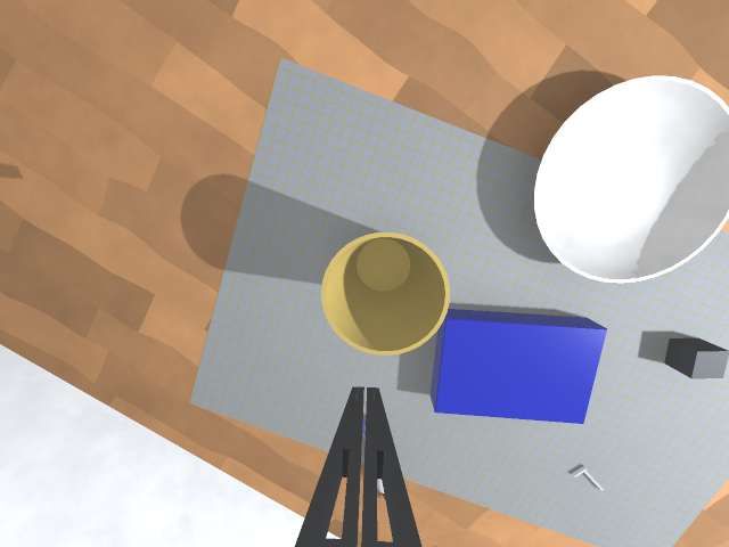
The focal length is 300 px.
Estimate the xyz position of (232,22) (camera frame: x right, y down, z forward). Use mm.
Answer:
(-112, -215, 258)

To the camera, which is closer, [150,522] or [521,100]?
[521,100]

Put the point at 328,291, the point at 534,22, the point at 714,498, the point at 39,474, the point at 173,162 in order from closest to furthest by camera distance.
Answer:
the point at 328,291 < the point at 534,22 < the point at 173,162 < the point at 714,498 < the point at 39,474

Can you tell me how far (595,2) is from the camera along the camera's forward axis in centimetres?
24.2

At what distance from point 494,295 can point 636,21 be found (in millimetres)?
249

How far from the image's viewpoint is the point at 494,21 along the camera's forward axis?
24.8cm

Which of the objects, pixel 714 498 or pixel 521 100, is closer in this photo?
pixel 521 100

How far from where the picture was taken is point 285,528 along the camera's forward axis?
547mm

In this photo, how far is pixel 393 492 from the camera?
2.52 inches

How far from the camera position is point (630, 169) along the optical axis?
264mm

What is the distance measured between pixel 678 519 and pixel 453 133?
0.501 m

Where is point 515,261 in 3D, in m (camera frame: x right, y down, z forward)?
(0.146, -0.012, 0.291)

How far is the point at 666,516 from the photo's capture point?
0.348 m

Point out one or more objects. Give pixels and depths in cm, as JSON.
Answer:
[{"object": "block", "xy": [696, 358], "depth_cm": 27.5}, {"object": "hex key", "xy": [589, 475], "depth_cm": 33.6}, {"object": "cup", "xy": [385, 293], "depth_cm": 29.5}, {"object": "bowl", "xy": [636, 179], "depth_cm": 26.6}, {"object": "box", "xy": [516, 365], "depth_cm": 28.4}]

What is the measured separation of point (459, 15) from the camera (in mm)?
249

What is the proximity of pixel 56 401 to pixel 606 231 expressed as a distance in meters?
0.812

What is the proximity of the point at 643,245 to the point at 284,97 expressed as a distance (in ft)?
1.138

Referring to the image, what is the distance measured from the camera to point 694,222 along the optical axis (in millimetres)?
256
